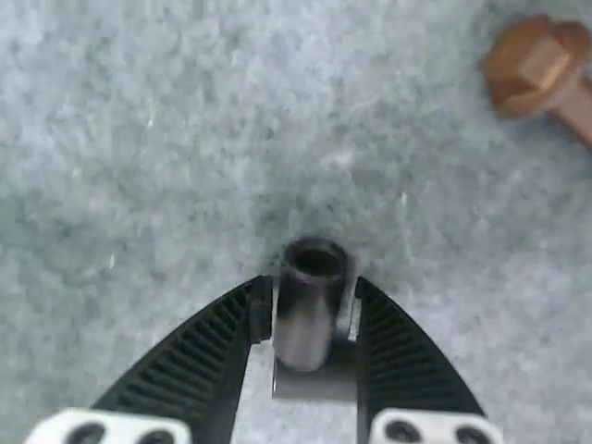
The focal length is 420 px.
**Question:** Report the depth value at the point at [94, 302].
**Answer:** Roughly 5.1 in.

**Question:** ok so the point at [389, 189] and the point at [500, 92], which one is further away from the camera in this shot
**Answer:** The point at [389, 189] lies farther out.

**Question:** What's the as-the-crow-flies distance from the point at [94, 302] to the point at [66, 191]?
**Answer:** Approximately 1.5 in.

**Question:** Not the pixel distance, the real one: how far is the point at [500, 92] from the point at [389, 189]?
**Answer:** Around 1.4 in, point to point.

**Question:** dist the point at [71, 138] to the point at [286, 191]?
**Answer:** Best guess: 2.1 in.

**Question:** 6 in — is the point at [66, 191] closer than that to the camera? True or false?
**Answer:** True.

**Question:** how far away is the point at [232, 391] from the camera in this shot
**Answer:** The point at [232, 391] sits about 3.8 in away.

